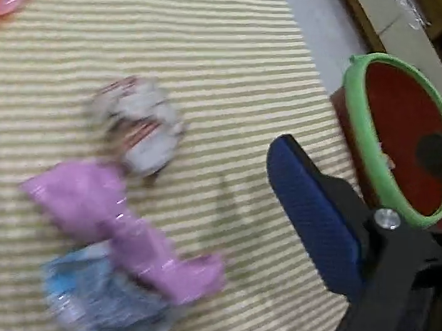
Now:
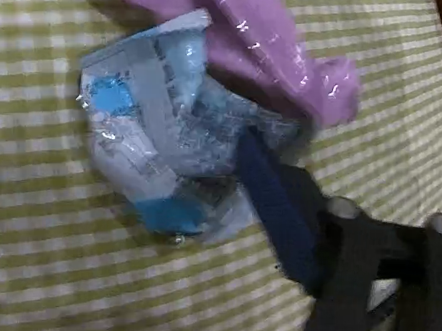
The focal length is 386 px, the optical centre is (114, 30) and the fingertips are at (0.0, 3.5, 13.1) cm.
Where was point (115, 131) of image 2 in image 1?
[63, 302]
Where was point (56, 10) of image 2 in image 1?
[35, 227]
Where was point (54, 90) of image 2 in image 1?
[35, 273]
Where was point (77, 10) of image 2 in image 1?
[49, 227]
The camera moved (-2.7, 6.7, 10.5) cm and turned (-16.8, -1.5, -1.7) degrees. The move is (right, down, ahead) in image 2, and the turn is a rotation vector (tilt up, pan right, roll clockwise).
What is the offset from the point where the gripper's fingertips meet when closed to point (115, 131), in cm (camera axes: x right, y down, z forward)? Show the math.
In image 1: (63, 302)
Lens distortion: too large to triangulate
Estimated depth ≈ 11.5 cm
Right of the camera = (x − centre x) × depth / focal length = (115 − 114) × 11.5 / 386 = 0.0 cm
Down from the camera = (y − centre y) × depth / focal length = (131 − 30) × 11.5 / 386 = 3.0 cm
Offset = (right, down, depth) − fingertips = (0.0, 3.0, 11.5) − (0.0, 3.5, 13.1) = (0.0, -0.5, -1.6) cm
Is that point where the fingertips would close? yes
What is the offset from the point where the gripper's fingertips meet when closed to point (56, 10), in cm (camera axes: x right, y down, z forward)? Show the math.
In image 1: (35, 227)
Lens distortion: too large to triangulate
Estimated depth ≈ 15.5 cm
Right of the camera = (x − centre x) × depth / focal length = (56 − 114) × 15.5 / 386 = -2.3 cm
Down from the camera = (y − centre y) × depth / focal length = (10 − 30) × 15.5 / 386 = -0.8 cm
Offset = (right, down, depth) − fingertips = (-2.3, -0.8, 15.5) − (0.0, 3.5, 13.1) = (-2.3, -4.3, 2.4) cm
Is that point where the fingertips would close? no
